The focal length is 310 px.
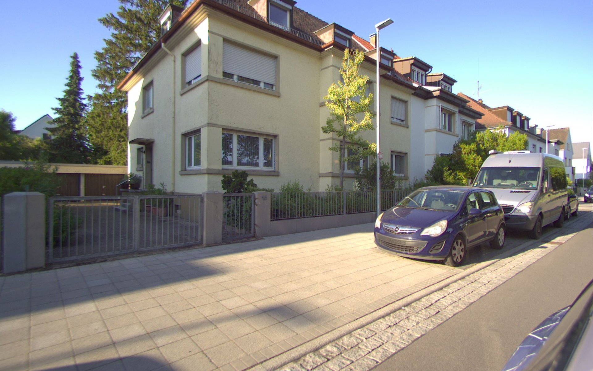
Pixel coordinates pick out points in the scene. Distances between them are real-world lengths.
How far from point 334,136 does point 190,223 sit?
809cm

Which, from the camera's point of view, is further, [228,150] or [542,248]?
[228,150]

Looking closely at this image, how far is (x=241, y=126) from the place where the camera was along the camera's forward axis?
1097 centimetres

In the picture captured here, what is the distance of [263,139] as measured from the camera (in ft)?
40.3

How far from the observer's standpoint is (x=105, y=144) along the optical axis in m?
33.0

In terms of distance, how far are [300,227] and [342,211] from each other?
2.27 metres

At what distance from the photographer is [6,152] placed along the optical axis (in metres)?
28.0

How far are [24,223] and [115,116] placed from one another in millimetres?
26497

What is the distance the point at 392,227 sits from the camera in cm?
607

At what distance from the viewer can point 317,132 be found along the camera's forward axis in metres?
13.5

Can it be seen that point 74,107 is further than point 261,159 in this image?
Yes

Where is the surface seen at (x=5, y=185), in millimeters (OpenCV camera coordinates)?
(-7649, 93, 8161)

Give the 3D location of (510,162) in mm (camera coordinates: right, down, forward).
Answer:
(7103, -605, 10015)

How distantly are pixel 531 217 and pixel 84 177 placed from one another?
24254mm

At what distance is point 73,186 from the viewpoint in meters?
20.5

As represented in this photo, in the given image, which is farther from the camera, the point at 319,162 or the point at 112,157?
the point at 112,157

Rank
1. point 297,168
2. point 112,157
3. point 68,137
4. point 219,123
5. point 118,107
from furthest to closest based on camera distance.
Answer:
point 68,137
point 118,107
point 112,157
point 297,168
point 219,123

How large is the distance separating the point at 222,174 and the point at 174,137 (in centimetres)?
345

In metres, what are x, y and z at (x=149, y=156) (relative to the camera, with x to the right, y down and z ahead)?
(-7.35, -1.24, 15.81)

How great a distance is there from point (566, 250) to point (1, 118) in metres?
44.4

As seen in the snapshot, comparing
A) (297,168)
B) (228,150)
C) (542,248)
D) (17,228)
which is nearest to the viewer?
(17,228)

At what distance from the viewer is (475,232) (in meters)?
6.19

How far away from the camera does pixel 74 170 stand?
2030 cm
